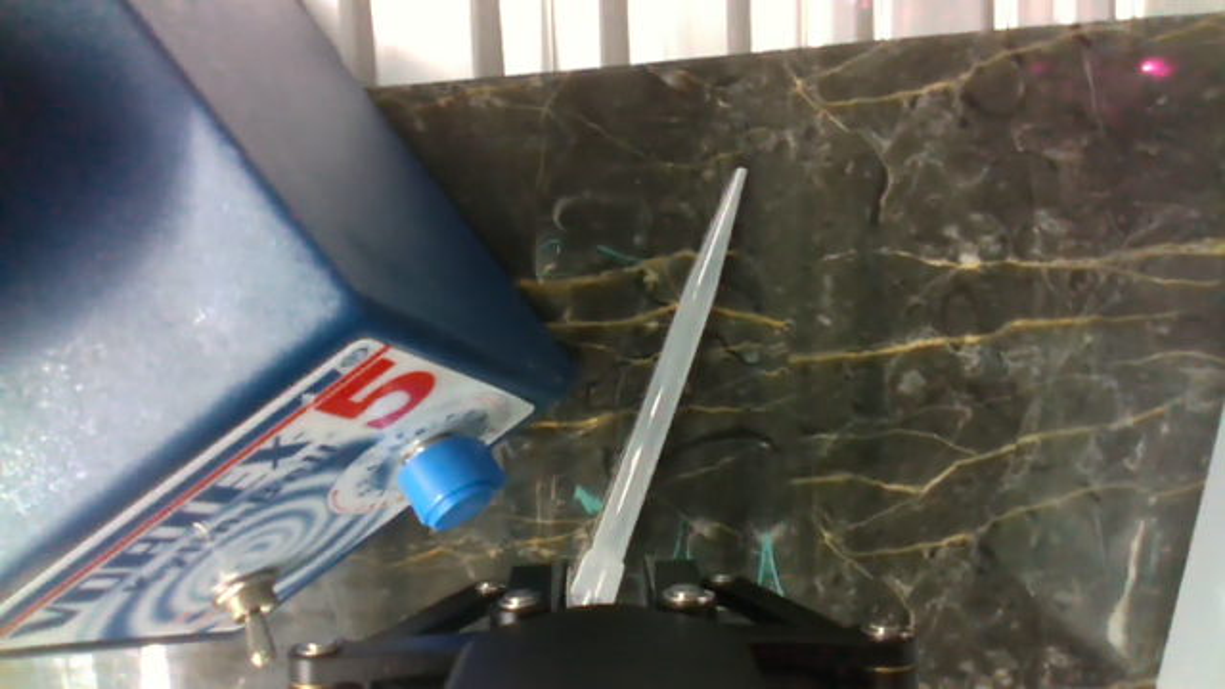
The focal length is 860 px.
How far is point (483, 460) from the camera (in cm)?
21.3
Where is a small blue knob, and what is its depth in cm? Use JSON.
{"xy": [448, 477], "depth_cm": 20.4}
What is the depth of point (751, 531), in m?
0.289
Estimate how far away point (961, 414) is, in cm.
28.6
